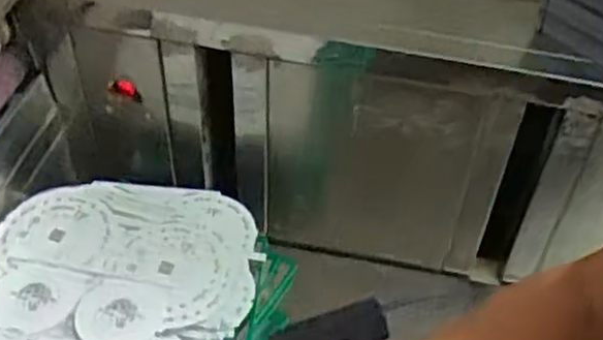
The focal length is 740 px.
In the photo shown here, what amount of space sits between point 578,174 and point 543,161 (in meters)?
0.03

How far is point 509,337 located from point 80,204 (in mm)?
418

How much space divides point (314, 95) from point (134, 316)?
0.24 metres

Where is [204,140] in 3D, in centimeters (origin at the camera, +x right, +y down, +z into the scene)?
(-9.2, -2.9, 71.9)

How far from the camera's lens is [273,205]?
756 millimetres

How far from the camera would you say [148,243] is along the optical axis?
2.097ft

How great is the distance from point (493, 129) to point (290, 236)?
257mm

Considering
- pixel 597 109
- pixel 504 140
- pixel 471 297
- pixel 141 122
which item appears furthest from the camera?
pixel 471 297

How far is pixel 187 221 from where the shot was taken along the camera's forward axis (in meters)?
0.66

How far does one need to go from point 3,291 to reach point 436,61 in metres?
0.39

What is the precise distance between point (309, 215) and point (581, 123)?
0.29 m

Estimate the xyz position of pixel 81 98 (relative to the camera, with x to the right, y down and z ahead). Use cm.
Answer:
(-21.0, -6.9, 71.9)

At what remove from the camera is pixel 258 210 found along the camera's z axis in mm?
759

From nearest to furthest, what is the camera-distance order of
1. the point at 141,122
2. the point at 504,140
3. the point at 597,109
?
1. the point at 597,109
2. the point at 504,140
3. the point at 141,122

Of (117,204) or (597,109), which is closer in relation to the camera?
(597,109)

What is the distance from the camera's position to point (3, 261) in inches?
24.41

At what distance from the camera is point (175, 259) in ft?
2.05

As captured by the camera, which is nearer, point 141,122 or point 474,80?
point 474,80

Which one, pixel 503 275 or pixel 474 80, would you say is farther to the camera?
pixel 503 275

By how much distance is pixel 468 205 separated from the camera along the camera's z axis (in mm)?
717

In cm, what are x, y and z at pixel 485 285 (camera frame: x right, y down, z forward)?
(19.6, 12.3, 77.3)

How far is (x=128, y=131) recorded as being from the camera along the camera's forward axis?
2.468ft

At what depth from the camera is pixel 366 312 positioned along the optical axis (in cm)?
44.3
